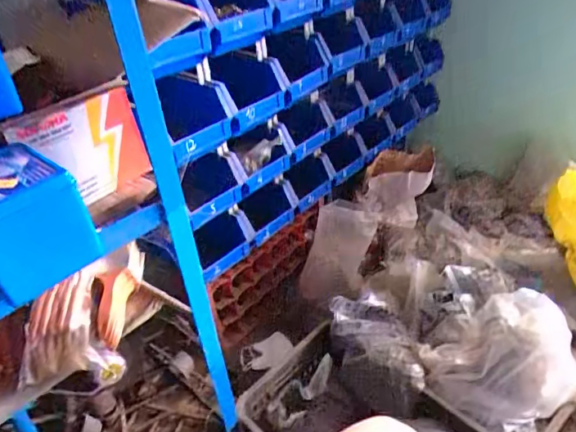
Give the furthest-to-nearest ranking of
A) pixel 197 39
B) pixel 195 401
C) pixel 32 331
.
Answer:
pixel 195 401
pixel 197 39
pixel 32 331

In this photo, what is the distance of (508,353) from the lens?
0.81 meters

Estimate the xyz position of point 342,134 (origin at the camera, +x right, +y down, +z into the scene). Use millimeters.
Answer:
(144, -215, 1206)

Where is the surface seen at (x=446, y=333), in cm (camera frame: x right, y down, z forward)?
(33.2, 24.5, 95.7)

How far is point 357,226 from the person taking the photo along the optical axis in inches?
43.69

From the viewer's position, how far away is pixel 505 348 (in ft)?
2.67

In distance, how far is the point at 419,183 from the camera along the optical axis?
1.29 m

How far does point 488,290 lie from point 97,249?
77.6cm

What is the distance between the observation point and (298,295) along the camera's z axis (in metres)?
1.25

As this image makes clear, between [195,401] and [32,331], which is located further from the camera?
[195,401]

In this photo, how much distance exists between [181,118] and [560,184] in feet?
2.76

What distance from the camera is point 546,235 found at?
131.5 centimetres

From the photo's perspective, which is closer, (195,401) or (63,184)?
(63,184)

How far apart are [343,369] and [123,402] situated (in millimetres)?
439

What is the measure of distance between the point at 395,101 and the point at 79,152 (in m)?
0.98

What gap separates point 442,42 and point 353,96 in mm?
390

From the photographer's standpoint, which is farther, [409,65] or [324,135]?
[409,65]

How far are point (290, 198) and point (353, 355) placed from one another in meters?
0.40

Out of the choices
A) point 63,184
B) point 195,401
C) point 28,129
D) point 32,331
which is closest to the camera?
point 63,184

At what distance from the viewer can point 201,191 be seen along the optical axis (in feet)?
3.24

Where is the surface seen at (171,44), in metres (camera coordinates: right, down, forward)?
(-0.203, -0.299, 0.799)

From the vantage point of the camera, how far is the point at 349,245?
1131 millimetres

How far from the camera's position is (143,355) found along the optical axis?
1010 millimetres
